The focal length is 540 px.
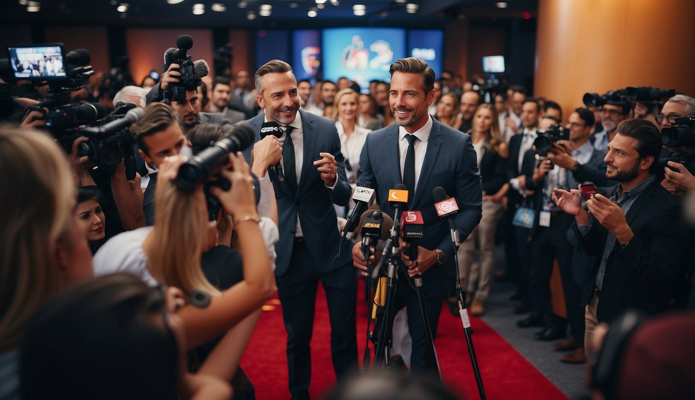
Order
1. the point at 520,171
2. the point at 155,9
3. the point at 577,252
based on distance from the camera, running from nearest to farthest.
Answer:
the point at 577,252 → the point at 520,171 → the point at 155,9

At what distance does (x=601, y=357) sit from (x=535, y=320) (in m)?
3.50

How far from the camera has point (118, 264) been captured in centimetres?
141

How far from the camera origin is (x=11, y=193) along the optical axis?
108cm

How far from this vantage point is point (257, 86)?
2.83 metres

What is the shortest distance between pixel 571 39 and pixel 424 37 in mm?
13956

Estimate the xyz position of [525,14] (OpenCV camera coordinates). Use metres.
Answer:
(4.65, -4.85, 14.20)

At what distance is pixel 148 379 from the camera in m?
0.98

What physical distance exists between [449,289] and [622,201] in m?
0.93

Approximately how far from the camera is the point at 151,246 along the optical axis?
139 centimetres

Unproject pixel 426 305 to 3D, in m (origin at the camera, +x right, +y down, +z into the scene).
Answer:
(0.39, 0.52, 2.67)

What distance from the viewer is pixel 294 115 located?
2773 mm

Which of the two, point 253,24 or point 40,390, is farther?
point 253,24

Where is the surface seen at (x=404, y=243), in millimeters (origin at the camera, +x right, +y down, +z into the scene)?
(236, 180, 2246)

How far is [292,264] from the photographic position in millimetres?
2814

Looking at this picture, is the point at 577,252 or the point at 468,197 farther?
the point at 577,252

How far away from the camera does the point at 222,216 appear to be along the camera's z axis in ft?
5.67

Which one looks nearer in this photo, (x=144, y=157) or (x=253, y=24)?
(x=144, y=157)

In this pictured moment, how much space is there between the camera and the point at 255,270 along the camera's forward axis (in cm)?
136

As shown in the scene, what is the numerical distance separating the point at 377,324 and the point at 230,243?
3.17 ft

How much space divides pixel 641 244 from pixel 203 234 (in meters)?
1.86

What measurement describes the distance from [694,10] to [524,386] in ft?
9.37

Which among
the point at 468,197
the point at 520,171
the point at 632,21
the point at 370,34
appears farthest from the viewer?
the point at 370,34
